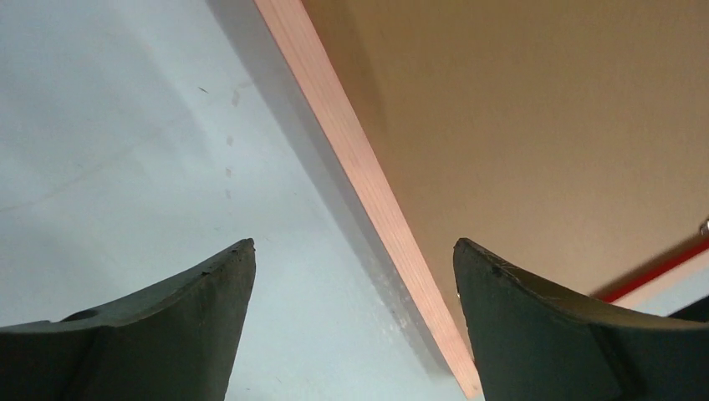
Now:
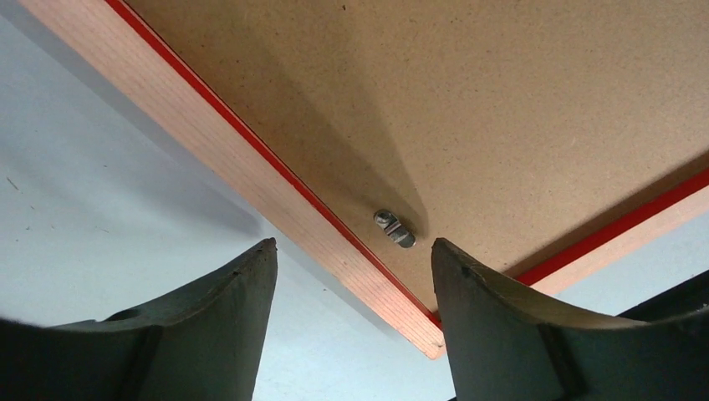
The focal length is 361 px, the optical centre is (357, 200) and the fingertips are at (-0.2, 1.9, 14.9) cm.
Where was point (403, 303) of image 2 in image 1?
[463, 352]
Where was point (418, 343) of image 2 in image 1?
[462, 383]
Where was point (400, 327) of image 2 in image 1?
[456, 370]
